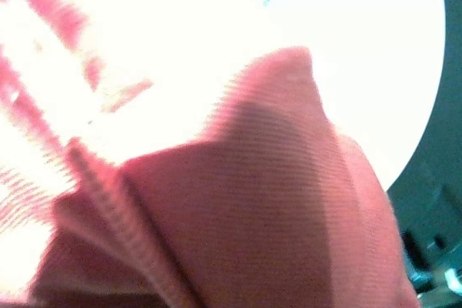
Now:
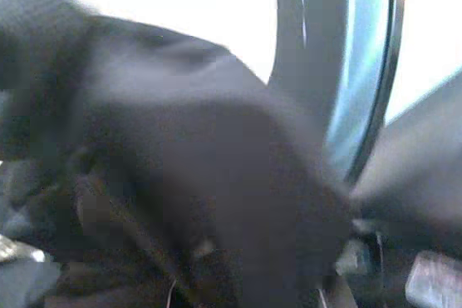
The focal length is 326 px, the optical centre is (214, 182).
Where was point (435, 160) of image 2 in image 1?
out of view
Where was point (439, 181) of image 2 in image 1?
out of view
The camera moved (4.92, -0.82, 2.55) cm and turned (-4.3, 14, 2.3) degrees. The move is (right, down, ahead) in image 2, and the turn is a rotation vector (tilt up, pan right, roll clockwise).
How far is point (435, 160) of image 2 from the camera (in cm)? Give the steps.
In image 1: out of view, so can't triangulate
Estimated depth ≈ 14.6 cm
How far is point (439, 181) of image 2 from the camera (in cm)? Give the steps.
In image 1: out of view, so can't triangulate
Estimated depth ≈ 14.1 cm
